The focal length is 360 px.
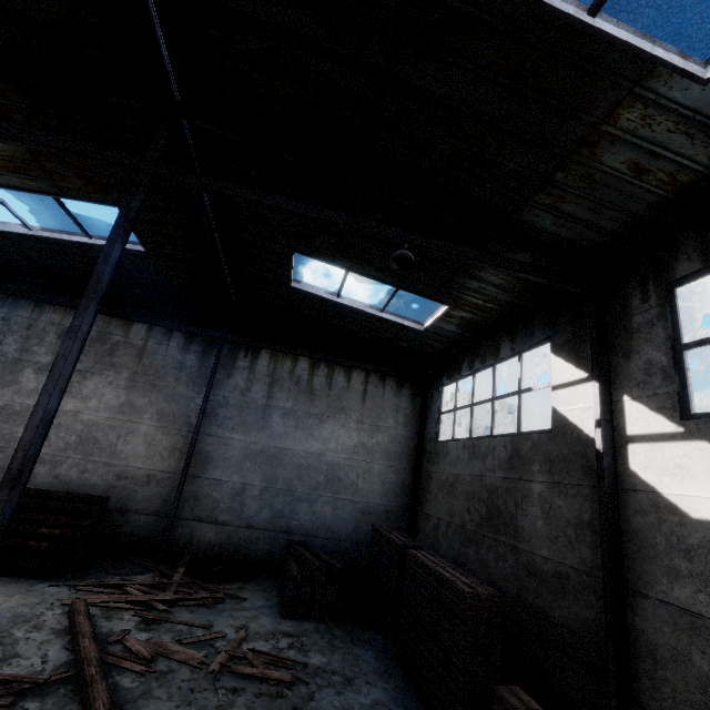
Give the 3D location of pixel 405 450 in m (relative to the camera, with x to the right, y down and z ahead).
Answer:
(1.89, 3.59, 13.28)

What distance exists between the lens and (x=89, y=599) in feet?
24.4

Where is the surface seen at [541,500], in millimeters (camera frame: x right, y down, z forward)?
(3672, 2865, 6973)

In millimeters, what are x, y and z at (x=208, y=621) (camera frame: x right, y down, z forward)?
(-3109, 5643, 7508)

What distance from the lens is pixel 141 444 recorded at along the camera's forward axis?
11570mm

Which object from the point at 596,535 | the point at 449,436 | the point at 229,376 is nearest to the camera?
the point at 596,535

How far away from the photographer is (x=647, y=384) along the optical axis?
5.38 metres

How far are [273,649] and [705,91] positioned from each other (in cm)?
1061

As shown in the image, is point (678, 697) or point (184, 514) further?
point (184, 514)

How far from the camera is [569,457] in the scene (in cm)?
653

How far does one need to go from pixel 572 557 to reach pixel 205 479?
10.3 meters

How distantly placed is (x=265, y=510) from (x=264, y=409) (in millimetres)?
3340

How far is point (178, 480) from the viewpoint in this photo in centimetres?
1149

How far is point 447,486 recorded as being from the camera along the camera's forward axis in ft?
35.6

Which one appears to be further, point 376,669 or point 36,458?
point 376,669

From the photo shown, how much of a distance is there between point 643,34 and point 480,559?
953 cm

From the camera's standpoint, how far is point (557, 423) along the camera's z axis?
7.00 meters

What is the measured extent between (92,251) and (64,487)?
7.20 metres

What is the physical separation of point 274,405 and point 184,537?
4884mm

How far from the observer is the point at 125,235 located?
5129 mm

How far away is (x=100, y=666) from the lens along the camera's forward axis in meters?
5.19

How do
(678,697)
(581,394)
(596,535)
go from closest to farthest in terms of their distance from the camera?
(678,697) → (596,535) → (581,394)

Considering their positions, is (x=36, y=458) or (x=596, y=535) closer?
(x=36, y=458)
